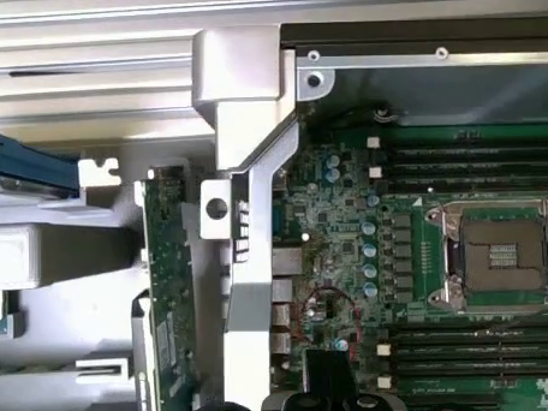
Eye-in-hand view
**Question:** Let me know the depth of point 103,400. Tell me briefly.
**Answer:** The z-distance from the camera to point 103,400 is 34.1 centimetres.

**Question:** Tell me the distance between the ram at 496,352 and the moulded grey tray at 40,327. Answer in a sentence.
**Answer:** The ram at 496,352 and the moulded grey tray at 40,327 sit about 32.1 centimetres from each other.

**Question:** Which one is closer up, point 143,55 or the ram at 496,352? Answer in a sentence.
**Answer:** Of the ram at 496,352 and point 143,55, the one nearer the lens is the ram at 496,352.

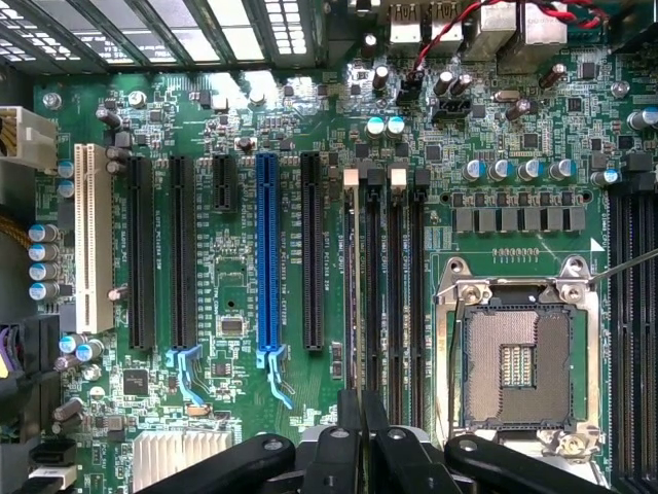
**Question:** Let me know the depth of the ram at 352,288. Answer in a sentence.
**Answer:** The z-distance from the camera to the ram at 352,288 is 19.1 centimetres.

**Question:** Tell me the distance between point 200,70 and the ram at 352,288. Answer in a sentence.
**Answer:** Point 200,70 and the ram at 352,288 sit about 12.8 centimetres from each other.

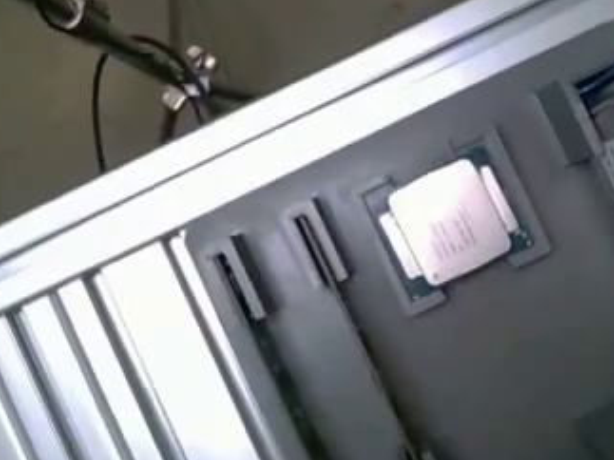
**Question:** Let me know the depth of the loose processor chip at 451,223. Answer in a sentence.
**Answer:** The z-distance from the camera to the loose processor chip at 451,223 is 29.8 centimetres.

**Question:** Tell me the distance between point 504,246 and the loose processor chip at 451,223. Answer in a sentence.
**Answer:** Point 504,246 and the loose processor chip at 451,223 sit about 2.3 centimetres from each other.

